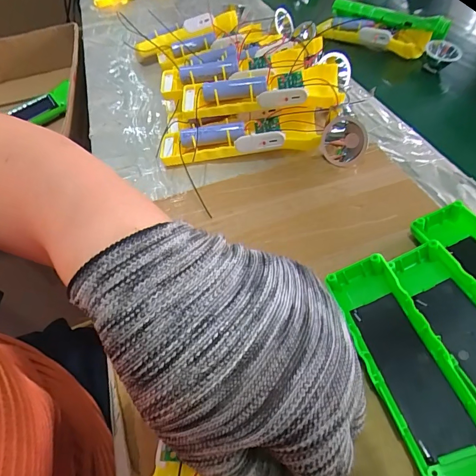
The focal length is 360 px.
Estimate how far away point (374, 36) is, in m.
0.488
